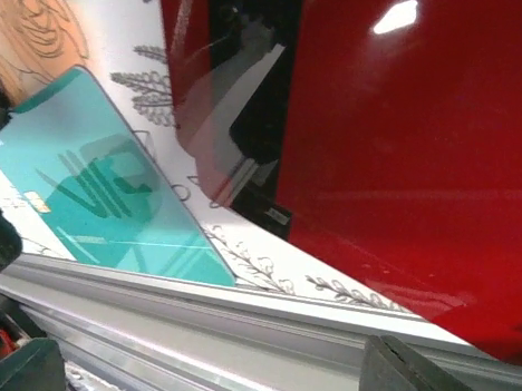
(1) Estimate the sideways and vertical offset of the blue VIP card seen at 67,153 from the gripper's line of sight. [millimetres]
Solution: Go 36 millimetres left and 32 millimetres up.
(2) The blue VIP card seen at 67,153 — how far ahead of the fingertips along the approach axis in millimetres?
Solution: That'd be 32 millimetres.
